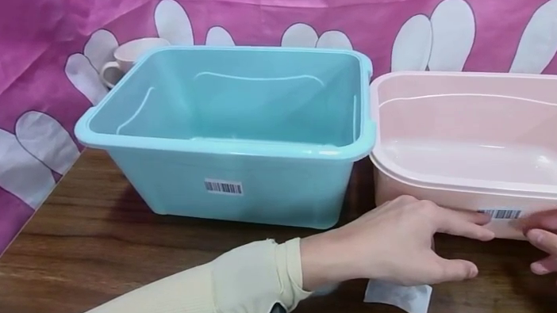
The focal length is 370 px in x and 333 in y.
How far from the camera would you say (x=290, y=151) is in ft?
1.149

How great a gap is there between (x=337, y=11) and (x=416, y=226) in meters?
0.398

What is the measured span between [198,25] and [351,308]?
530 mm

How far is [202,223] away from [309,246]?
199 mm

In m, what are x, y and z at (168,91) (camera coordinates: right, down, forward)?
(-0.146, -0.096, 0.486)

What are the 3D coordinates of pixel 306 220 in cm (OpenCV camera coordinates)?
(3.2, 8.1, 42.0)

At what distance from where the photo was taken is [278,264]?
0.285 meters

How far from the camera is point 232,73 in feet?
1.570

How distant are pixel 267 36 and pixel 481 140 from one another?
0.361 meters

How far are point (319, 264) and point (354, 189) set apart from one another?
0.232m

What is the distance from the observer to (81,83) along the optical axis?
1.815ft

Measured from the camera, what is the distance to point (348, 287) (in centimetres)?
38.1

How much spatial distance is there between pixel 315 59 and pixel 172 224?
0.939 ft

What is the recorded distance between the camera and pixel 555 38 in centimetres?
56.8

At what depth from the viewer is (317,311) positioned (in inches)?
14.23

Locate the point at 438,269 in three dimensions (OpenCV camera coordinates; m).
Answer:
(0.120, 0.094, 0.276)

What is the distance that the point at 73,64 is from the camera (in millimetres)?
538

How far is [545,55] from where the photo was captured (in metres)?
0.593
